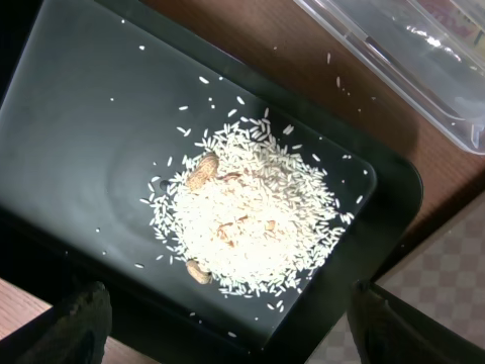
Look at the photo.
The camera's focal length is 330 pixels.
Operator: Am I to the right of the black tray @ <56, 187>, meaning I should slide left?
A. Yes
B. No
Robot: A.
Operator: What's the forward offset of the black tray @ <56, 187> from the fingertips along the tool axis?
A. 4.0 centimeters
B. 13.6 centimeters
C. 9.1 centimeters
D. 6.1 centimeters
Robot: B.
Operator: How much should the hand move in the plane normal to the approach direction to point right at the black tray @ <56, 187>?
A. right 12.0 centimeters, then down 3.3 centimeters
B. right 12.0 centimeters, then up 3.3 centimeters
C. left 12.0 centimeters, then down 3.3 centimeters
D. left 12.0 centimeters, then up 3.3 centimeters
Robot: C.
